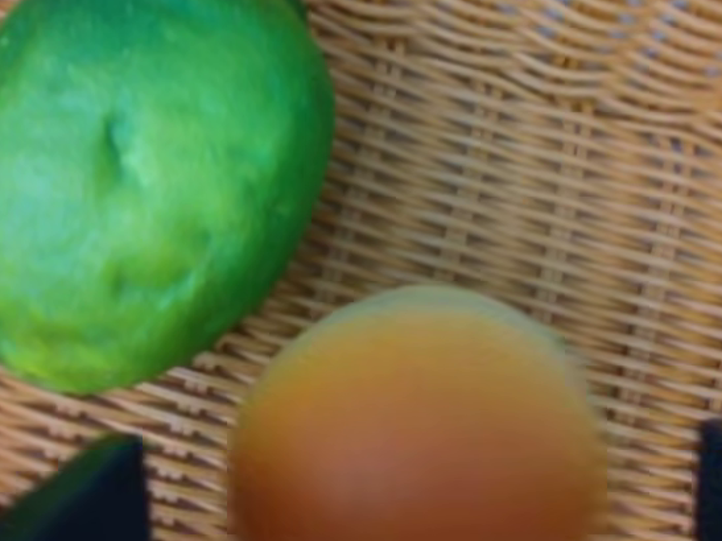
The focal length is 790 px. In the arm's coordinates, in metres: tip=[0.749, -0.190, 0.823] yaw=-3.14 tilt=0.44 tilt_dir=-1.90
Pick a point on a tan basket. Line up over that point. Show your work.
Tan basket: at (578, 135)
Going straight down, the gripper lands at: (416, 459)
Error right in the picture ≈ 0.055 m
Error up in the picture ≈ 0.065 m
Picture right, in the arm's axes = (cos(yaw), sin(yaw)) = (cos(-3.14), sin(-3.14)) = (-1.000, -0.002)
Picture up, in the arm's axes = (-sin(yaw), cos(yaw)) = (0.002, -1.000)
Move = error right × picture right + error up × picture up = 0.055 × (-1.000, -0.002) + 0.065 × (0.002, -1.000) = (-0.055, -0.065) m
New position = tip + move = (0.749, -0.190) + (-0.055, -0.065) = (0.694, -0.255) m
Length of the move = √((-0.055)² + (-0.065)²) = 0.085 m
Lined up to begin with (within 0.02 m)? 0.085 ≥ 0.02, so no
